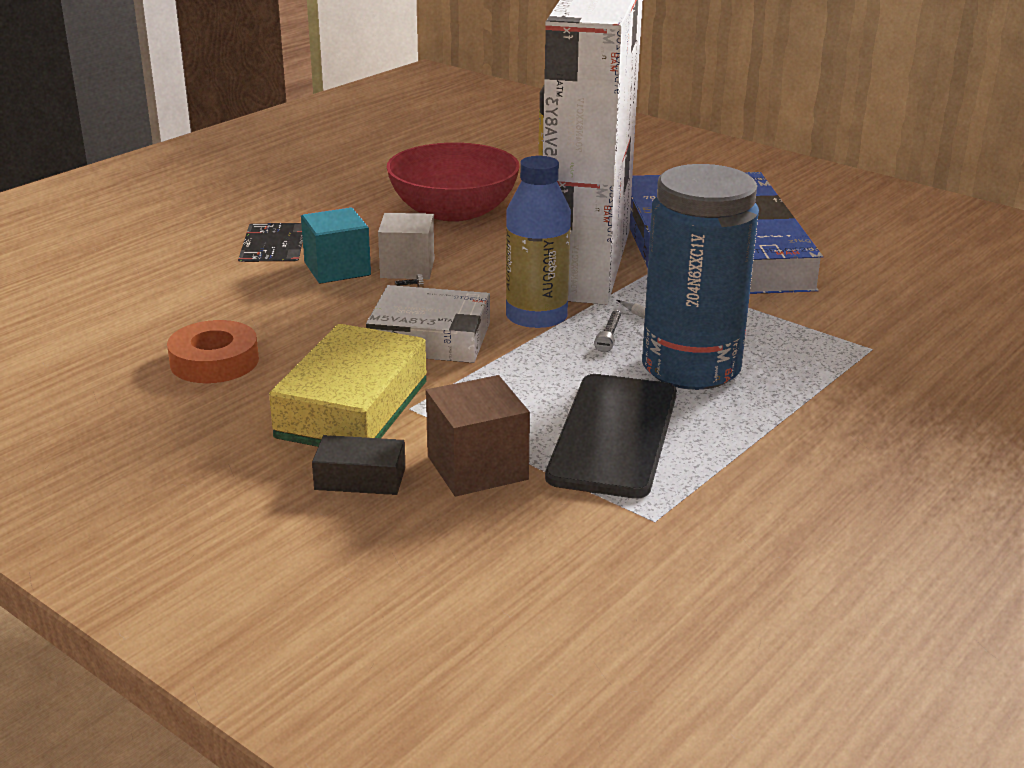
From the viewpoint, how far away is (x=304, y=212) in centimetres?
127.4

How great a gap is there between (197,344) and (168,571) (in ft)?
0.89

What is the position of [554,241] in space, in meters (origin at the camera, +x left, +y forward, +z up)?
(-0.033, 1.033, 0.112)

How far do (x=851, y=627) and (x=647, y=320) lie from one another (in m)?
0.31

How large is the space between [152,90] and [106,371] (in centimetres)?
249.1

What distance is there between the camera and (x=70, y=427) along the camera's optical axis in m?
0.93

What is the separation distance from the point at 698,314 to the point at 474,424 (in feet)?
0.67

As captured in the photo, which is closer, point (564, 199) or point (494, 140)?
point (564, 199)

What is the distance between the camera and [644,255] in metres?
1.18

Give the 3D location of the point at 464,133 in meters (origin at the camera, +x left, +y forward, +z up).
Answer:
(0.053, 1.477, 0.281)

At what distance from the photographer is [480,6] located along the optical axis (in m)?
1.64

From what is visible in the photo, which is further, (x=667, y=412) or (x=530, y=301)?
(x=530, y=301)

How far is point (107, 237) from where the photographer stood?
121.8cm

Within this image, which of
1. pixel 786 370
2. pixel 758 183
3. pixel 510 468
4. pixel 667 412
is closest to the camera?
pixel 510 468

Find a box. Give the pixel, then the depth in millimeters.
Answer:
(435, 319), 1017 millimeters

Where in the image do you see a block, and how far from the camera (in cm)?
[406, 245], 113.0 cm

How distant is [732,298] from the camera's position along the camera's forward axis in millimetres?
943

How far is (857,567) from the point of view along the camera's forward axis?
79.7 centimetres

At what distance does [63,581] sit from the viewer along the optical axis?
77.9cm
